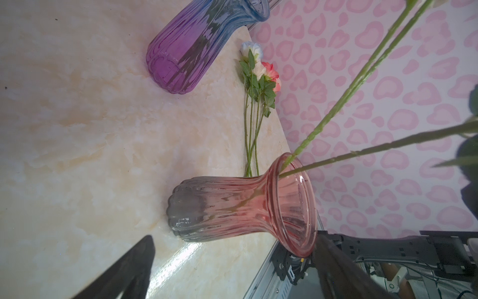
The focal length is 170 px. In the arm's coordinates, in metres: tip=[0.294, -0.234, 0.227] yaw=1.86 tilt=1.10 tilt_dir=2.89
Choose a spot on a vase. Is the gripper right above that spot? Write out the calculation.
Vase: at (216, 207)
Spot straight below the gripper: (118, 235)
Gap right in the picture ≈ 0.076 m
Gap up in the picture ≈ 0.033 m
Picture right, in the arm's axes = (cos(yaw), sin(yaw)) = (cos(1.86), sin(1.86)) = (-0.285, 0.958)
Picture up, in the arm's axes = (-sin(yaw), cos(yaw)) = (-0.958, -0.285)
Move = gap right · picture right + gap up · picture up = 0.076 · (-0.285, 0.958) + 0.033 · (-0.958, -0.285) = (-0.053, 0.063) m
Target = tip + move = (0.294, -0.234) + (-0.053, 0.063) = (0.241, -0.171) m
Length of the move = √((-0.053)² + 0.063²) = 0.082 m
Lined up (within 0.02 m)? 0.082 ≥ 0.02, so no
